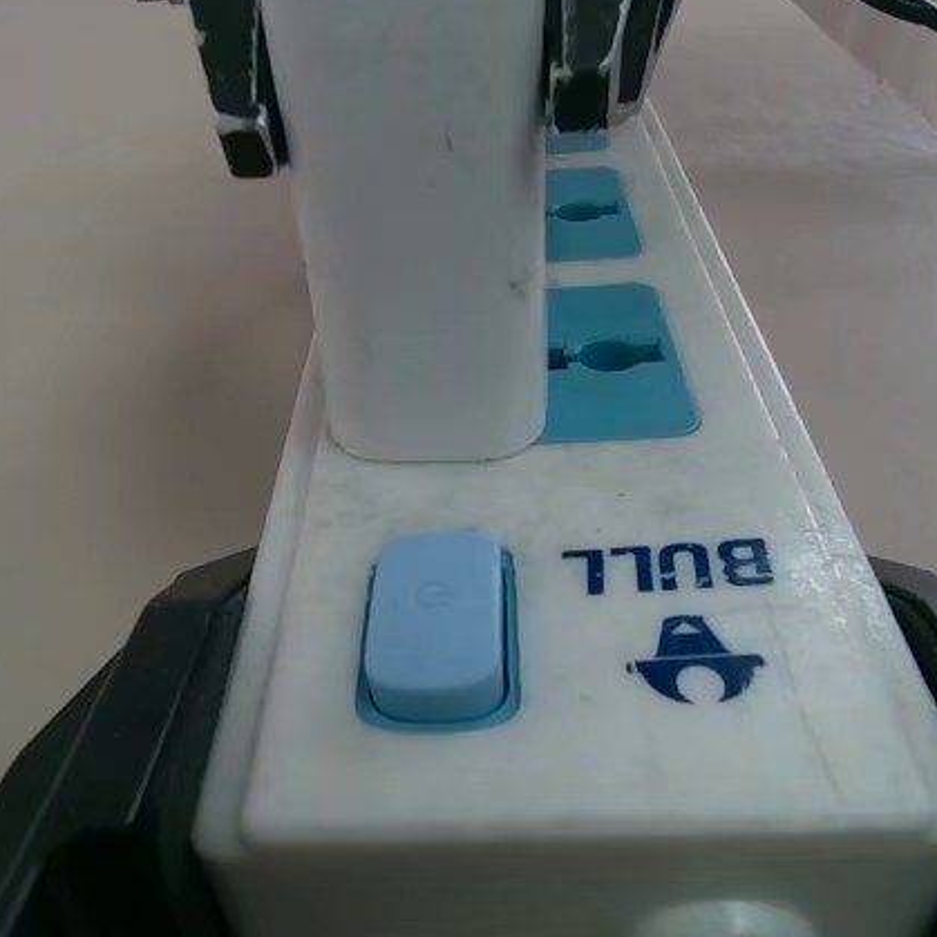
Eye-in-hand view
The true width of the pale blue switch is 1.2 centimeters.
